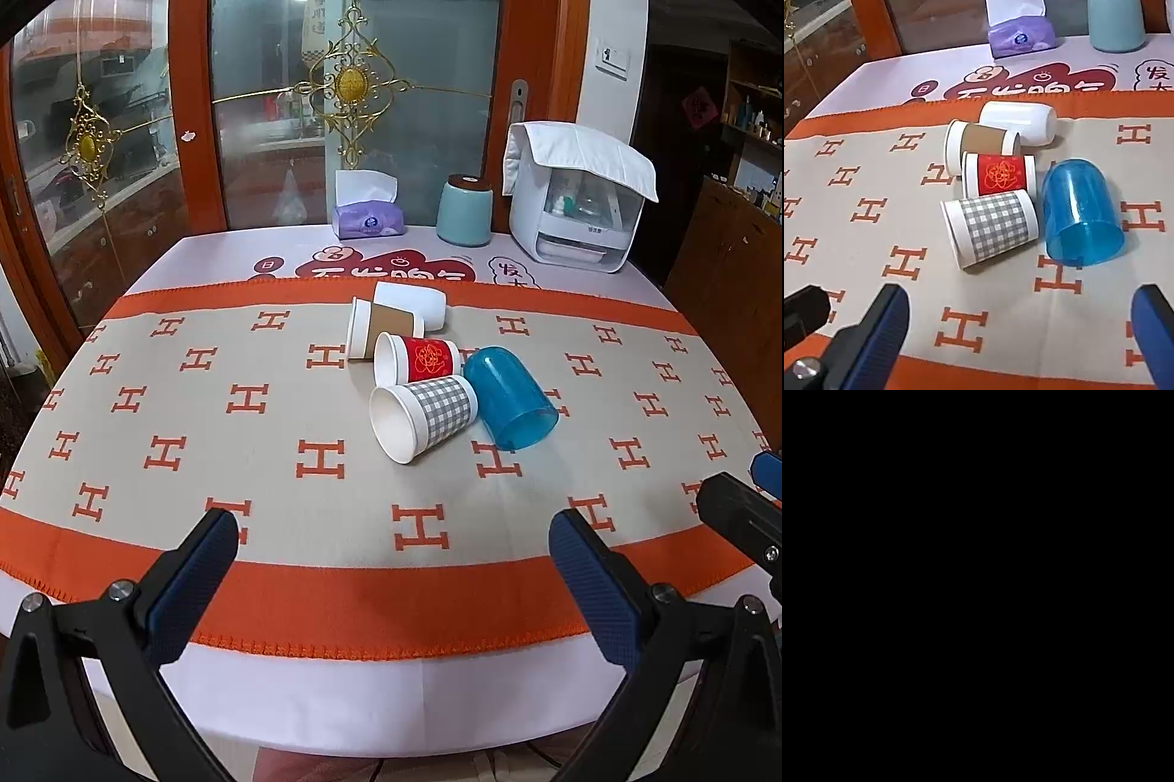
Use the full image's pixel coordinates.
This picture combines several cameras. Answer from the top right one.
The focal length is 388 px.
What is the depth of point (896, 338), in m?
0.105
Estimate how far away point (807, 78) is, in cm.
120.0
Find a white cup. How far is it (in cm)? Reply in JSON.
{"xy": [1018, 121], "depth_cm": 49.4}
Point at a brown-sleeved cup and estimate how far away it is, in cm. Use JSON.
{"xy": [981, 138], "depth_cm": 46.5}
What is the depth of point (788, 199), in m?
0.557
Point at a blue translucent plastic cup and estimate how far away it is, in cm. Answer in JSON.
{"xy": [1081, 218], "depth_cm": 34.1}
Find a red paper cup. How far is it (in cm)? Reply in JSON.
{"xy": [998, 171], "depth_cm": 41.4}
